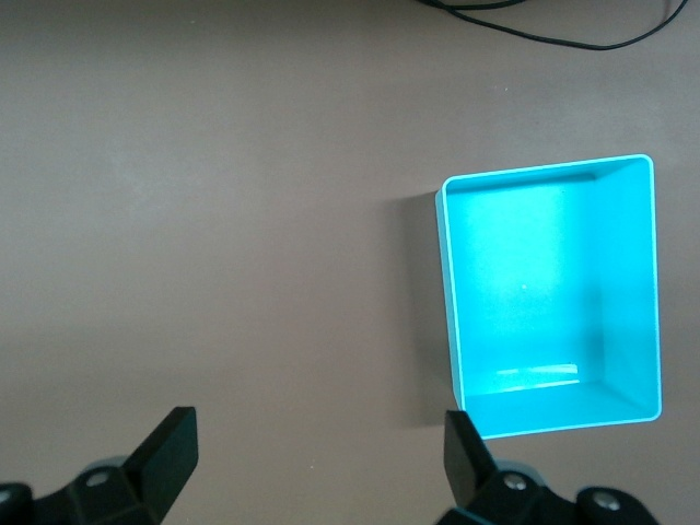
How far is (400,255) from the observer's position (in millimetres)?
595

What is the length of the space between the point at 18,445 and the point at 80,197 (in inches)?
15.51

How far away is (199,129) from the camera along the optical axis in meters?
0.576

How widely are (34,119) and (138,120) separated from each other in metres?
0.144

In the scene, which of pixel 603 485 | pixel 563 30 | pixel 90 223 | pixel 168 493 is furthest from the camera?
pixel 603 485

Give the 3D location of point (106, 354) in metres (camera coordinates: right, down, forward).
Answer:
(-0.363, 0.134, 0.619)

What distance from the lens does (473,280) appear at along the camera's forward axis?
59.9 cm

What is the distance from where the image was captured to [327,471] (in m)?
0.638

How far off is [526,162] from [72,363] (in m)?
0.714

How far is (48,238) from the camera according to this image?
0.598m

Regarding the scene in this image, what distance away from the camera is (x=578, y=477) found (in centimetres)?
63.4

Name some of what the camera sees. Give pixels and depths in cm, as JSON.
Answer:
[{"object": "bin", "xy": [547, 296], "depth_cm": 60.2}]

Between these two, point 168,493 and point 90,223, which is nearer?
point 168,493

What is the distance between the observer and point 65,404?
629mm

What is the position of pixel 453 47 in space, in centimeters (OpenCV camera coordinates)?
(13.4, -28.8, 55.9)

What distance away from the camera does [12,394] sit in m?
0.628

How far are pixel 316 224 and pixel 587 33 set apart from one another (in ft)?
1.448
